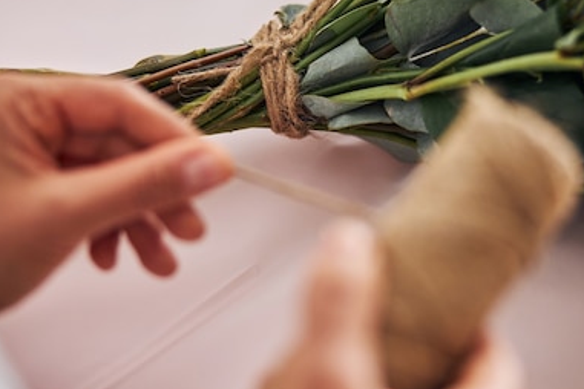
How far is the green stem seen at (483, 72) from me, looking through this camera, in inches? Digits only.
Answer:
26.3
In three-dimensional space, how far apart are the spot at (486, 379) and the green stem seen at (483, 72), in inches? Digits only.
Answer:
8.1
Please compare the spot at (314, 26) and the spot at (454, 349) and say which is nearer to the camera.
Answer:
spot at (454, 349)
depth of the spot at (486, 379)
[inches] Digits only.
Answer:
19.6
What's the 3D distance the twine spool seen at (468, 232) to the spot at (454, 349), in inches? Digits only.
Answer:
1.7
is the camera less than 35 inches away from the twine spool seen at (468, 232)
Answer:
Yep
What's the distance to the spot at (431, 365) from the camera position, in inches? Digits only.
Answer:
20.1
